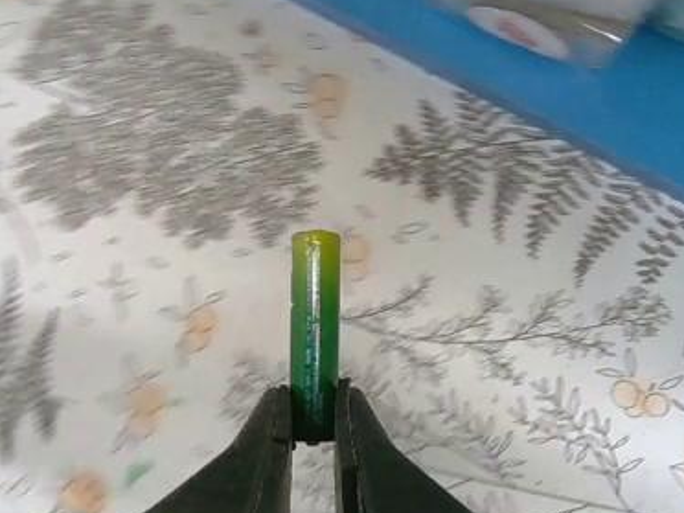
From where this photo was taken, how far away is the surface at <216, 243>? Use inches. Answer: ~10.5 inches
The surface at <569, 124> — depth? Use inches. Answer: ~9.6 inches
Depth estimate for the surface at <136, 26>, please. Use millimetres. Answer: ~279 millimetres
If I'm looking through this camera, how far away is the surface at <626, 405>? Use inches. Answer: ~9.5 inches
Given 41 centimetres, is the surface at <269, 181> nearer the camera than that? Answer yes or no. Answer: Yes
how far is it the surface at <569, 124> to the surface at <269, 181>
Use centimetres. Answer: ~10.5 centimetres
